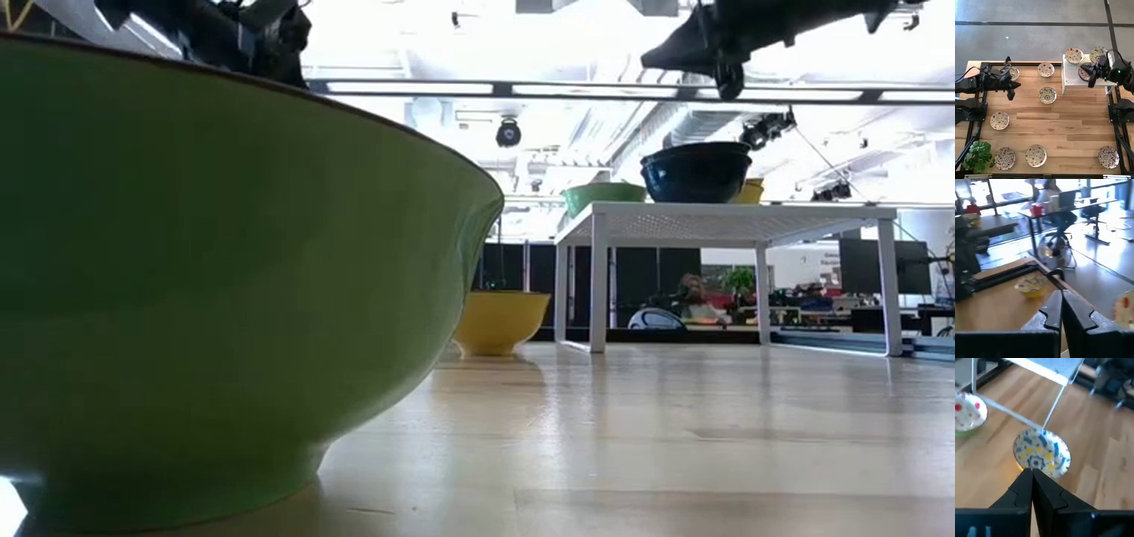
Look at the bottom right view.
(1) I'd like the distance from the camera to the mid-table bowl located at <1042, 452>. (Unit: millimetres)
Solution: approx. 377 millimetres
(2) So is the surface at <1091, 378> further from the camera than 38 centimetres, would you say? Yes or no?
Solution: yes
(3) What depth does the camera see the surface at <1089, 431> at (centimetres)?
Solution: approx. 50.1 centimetres
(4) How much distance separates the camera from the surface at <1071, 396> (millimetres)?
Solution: approx. 588 millimetres
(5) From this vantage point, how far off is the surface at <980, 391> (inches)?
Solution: approx. 17.9 inches
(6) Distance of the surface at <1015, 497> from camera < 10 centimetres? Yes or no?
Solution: yes
